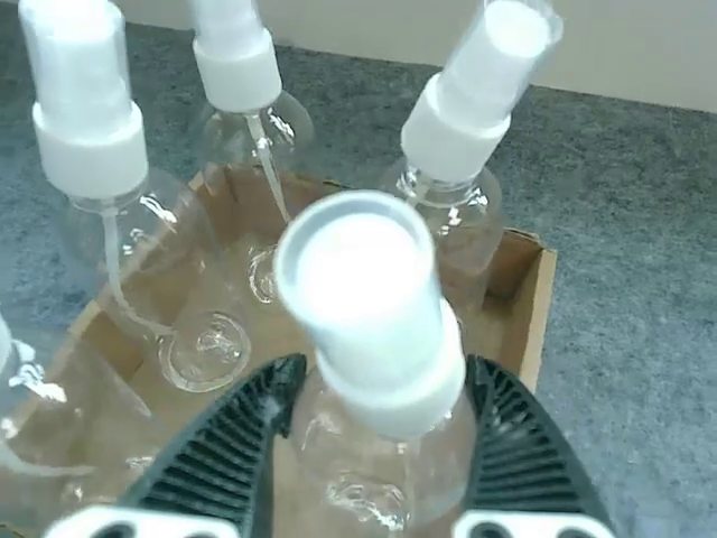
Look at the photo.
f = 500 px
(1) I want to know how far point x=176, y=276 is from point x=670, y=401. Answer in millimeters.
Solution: Approx. 191 millimeters.
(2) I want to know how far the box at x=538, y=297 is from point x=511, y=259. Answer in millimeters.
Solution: Approx. 32 millimeters.
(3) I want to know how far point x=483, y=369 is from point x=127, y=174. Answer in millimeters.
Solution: Approx. 95 millimeters.
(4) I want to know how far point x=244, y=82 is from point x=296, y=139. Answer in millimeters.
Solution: Approx. 27 millimeters.
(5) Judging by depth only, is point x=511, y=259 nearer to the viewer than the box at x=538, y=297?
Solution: No.
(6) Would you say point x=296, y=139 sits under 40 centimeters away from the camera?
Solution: Yes.
